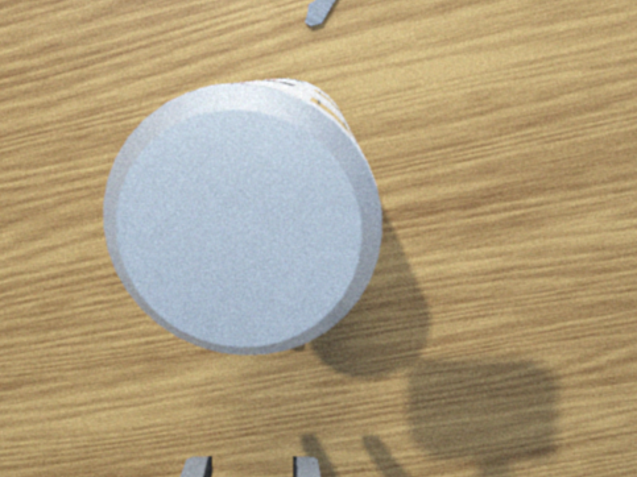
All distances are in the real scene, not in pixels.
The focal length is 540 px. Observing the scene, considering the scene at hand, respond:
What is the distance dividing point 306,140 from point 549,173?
167 millimetres

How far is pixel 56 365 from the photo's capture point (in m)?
0.257

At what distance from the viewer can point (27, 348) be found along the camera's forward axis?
0.835 ft

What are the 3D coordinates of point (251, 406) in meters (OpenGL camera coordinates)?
(-0.033, -0.082, -0.263)

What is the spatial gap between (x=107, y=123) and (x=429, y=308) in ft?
0.531

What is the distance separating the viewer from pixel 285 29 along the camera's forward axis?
213 millimetres

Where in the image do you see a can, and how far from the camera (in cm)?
(244,216), 9.7 cm

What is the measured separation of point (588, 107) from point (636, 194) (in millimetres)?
42

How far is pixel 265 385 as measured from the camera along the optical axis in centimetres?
25.9

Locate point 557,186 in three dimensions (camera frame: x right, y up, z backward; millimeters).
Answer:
(98, 21, -231)

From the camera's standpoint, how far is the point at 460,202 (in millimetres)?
233

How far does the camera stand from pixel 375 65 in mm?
217

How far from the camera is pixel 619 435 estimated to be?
10.45 inches

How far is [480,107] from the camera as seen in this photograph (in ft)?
0.728
